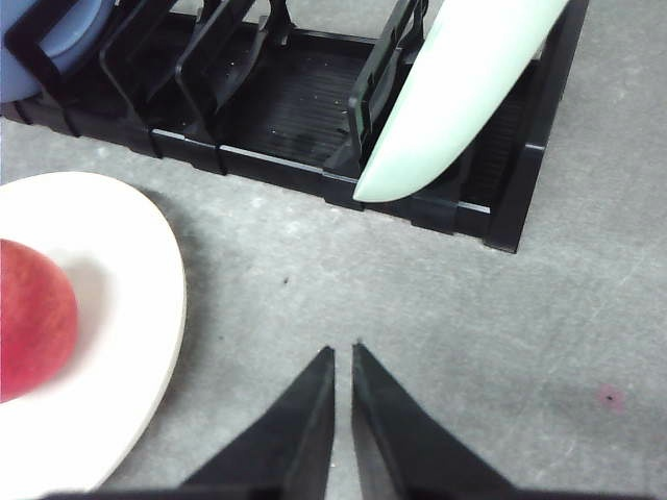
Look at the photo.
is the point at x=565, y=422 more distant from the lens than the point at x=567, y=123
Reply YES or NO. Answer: NO
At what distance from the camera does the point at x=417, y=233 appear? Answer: 25.0 cm
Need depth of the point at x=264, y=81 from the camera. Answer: 31.7 cm
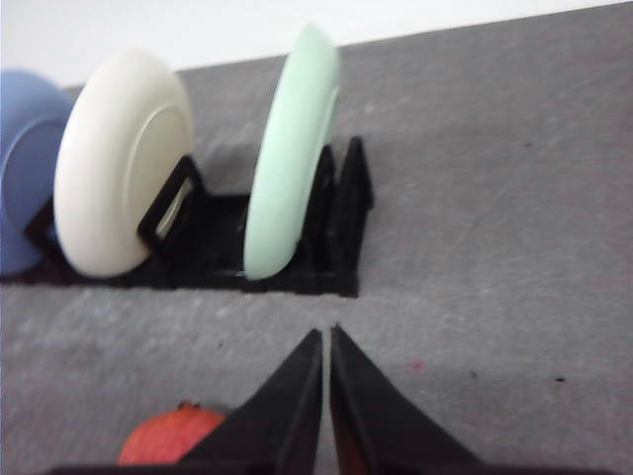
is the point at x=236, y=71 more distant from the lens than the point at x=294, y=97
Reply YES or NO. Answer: YES
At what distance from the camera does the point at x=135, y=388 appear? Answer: 35.6 cm
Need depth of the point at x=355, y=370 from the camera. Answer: 9.9 cm
